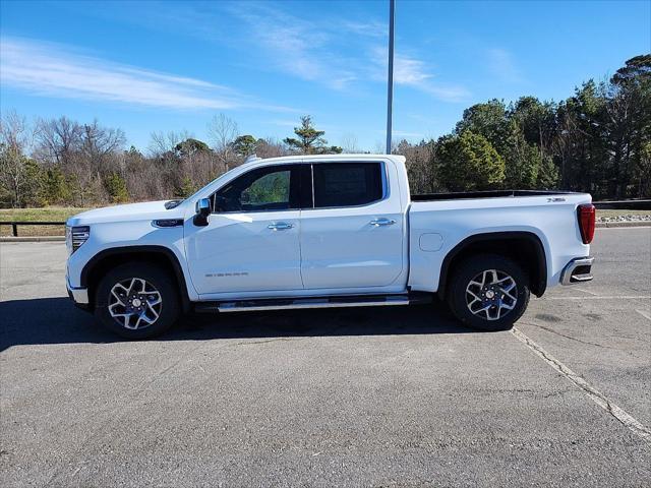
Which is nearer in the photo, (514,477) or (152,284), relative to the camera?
(514,477)

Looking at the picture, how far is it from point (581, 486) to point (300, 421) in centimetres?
175

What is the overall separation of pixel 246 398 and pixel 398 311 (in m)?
2.80

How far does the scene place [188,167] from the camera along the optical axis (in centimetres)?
3400

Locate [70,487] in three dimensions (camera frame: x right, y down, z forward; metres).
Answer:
(-1.45, 1.39, 2.66)

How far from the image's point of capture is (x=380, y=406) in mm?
3510

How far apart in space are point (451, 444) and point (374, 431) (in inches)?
19.7

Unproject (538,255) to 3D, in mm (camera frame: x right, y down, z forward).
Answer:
(2297, 126, 5035)

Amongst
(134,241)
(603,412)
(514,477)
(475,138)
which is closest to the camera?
(514,477)

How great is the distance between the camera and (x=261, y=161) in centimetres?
518

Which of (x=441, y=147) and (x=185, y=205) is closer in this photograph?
(x=185, y=205)

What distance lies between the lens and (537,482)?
2.61m

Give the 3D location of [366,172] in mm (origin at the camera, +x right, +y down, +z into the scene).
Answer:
(456, -793, 5168)

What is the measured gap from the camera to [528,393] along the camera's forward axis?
12.0 ft

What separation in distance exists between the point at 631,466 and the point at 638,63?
3595 centimetres

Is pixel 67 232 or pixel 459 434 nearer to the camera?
pixel 459 434

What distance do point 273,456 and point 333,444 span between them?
0.39 meters

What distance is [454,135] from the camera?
2712 cm

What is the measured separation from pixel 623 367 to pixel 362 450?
2.72 metres

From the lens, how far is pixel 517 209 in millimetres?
4961

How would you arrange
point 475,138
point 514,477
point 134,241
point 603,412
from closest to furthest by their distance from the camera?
point 514,477
point 603,412
point 134,241
point 475,138

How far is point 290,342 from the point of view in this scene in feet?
16.3

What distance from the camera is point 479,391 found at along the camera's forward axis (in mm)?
3707
